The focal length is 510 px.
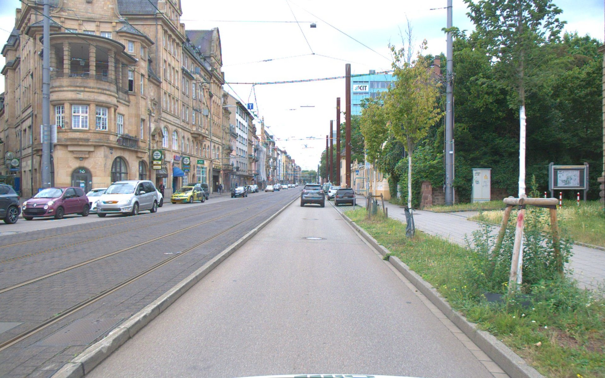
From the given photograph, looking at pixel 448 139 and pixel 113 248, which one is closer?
pixel 113 248

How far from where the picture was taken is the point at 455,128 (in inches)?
1213

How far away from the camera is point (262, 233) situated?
54.5 feet

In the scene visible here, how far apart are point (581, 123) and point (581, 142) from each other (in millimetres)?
1107

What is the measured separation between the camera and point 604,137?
68.3 feet

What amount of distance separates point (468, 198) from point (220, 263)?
23.7 metres

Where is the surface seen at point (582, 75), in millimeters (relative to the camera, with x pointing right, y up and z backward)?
(15991, 6118, -29617)

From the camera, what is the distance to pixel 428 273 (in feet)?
28.7

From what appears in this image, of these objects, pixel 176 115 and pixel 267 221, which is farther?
pixel 176 115

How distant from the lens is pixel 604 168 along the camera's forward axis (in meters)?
20.8

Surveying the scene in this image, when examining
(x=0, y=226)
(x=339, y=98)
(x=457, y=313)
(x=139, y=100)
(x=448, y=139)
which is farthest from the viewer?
(x=339, y=98)

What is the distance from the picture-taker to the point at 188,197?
44038 mm

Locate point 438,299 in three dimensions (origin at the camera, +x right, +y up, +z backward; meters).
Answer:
(1.83, -1.50, -7.08)

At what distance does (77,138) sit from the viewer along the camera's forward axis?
1533 inches

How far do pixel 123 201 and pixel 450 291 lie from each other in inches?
804

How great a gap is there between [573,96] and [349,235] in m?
19.4

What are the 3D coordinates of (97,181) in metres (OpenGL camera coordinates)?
(-16.48, 0.35, -39.99)

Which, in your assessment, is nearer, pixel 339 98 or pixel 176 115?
pixel 176 115

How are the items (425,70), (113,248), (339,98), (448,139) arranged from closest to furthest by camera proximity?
(113,248)
(425,70)
(448,139)
(339,98)

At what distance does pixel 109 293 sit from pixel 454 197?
25593 mm

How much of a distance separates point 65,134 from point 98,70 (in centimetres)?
924

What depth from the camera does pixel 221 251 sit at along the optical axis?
11035 millimetres

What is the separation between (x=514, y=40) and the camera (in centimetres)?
653
